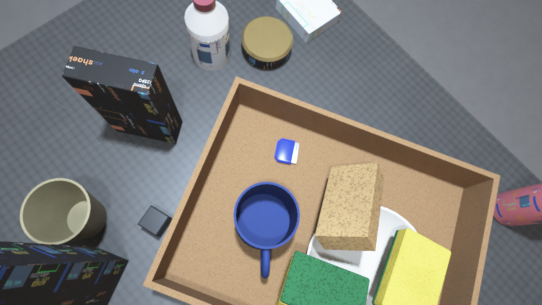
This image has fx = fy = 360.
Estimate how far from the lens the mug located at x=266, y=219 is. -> 0.531 m
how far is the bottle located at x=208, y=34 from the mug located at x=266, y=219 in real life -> 0.277 m
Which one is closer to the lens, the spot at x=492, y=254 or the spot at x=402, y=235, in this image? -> the spot at x=402, y=235
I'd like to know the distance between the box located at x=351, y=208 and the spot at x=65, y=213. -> 0.395 m
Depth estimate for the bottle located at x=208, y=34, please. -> 0.500 m
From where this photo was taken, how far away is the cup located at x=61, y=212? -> 0.497 m
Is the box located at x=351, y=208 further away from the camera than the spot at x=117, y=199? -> no
